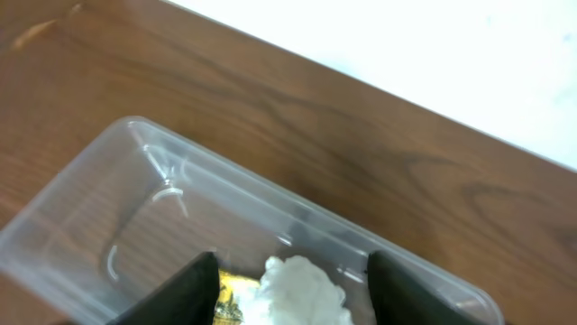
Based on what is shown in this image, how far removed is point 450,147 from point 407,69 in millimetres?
116

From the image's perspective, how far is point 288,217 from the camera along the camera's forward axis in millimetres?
315

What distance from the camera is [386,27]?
0.334 metres

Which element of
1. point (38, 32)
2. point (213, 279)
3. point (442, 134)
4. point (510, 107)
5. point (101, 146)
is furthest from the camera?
point (38, 32)

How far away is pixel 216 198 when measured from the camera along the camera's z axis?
31.6 cm

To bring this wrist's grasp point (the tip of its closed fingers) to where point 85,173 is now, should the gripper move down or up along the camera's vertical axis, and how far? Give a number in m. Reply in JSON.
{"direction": "up", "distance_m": 0.026}

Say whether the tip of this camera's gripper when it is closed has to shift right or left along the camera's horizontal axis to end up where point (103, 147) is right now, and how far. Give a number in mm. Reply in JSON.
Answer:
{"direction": "left", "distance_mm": 150}

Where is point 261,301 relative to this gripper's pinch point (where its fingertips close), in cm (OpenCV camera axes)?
(-2.1, 6.8, 12.2)

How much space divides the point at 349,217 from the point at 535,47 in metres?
0.246

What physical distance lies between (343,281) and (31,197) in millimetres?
333

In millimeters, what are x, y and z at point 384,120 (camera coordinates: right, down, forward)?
(125, -57, 391)

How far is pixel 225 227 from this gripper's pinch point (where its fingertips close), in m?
0.220

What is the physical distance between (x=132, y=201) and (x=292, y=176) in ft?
0.563

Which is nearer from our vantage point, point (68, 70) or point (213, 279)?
point (213, 279)

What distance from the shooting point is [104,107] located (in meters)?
0.364

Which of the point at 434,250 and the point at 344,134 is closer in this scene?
the point at 434,250

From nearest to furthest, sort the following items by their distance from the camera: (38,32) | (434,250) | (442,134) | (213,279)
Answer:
(213,279) < (434,250) < (442,134) < (38,32)

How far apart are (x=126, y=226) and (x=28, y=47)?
32.0cm

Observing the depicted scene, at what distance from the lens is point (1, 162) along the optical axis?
318 millimetres

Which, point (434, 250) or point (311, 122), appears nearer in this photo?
point (434, 250)

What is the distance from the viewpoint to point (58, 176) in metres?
0.315

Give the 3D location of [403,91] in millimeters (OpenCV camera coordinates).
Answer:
(153, -97, 396)

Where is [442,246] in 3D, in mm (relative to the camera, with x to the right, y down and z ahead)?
(164, 89, 315)

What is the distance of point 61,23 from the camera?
430mm

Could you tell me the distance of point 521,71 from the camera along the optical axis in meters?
0.303

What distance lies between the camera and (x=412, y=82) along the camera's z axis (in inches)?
14.89

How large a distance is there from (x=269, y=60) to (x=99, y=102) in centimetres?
23.1
